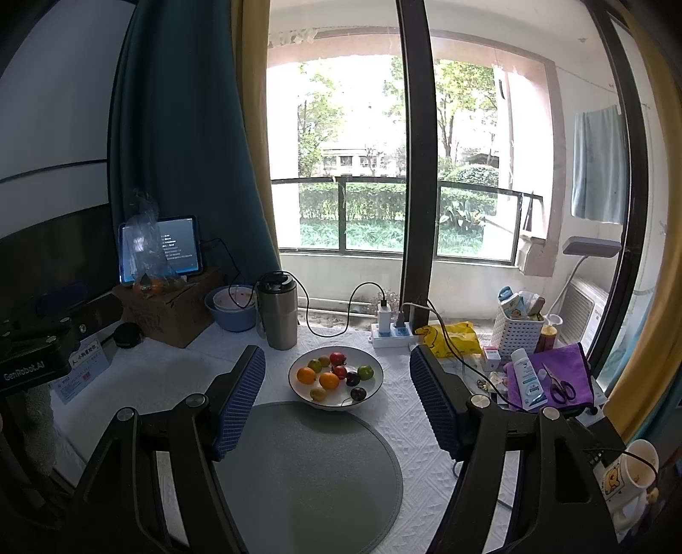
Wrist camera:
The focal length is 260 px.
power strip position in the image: (392, 328)
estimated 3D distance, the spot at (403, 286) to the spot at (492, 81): 1.033 m
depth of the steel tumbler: 0.538 m
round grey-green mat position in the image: (307, 473)
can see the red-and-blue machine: No
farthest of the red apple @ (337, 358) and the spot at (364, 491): The red apple @ (337, 358)
